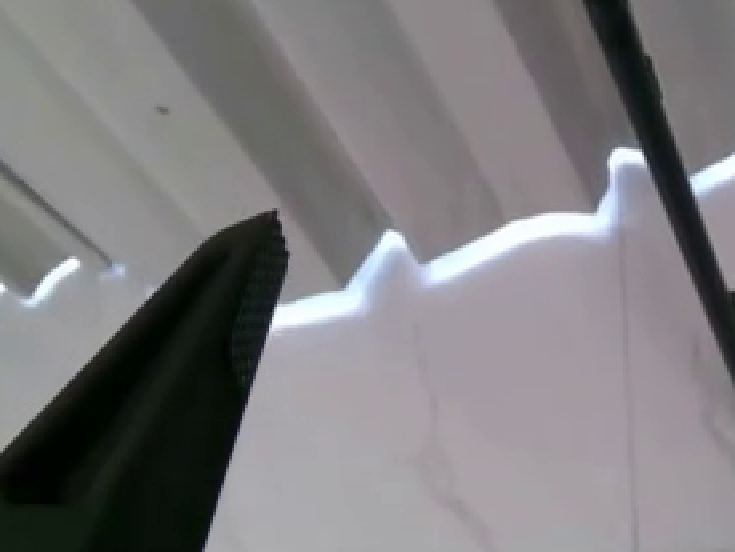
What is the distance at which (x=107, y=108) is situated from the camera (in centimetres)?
116.9

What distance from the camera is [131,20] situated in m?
1.08

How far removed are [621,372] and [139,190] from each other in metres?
0.70

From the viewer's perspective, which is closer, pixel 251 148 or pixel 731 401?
pixel 731 401

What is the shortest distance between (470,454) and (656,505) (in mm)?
234

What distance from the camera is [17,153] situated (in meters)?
1.24

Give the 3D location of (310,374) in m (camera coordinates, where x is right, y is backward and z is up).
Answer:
(-0.072, -1.214, -0.133)

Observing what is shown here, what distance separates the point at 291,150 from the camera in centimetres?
120.7

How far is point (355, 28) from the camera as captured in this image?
107.3 cm

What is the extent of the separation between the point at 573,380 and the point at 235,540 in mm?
446

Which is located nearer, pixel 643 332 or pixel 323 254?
pixel 643 332

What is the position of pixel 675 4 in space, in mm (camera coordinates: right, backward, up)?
(361, -974, 323)

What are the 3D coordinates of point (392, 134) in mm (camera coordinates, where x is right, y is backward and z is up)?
(37, -1173, 189)

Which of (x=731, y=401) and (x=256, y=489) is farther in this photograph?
(x=256, y=489)

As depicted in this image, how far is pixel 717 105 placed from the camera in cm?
106.8

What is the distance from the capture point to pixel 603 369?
98.9 cm

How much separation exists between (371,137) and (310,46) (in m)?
0.15

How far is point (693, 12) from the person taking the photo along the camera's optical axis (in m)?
0.98

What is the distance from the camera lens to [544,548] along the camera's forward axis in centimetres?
88.8

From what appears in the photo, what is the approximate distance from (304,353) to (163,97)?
38.0cm

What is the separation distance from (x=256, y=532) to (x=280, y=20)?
611mm
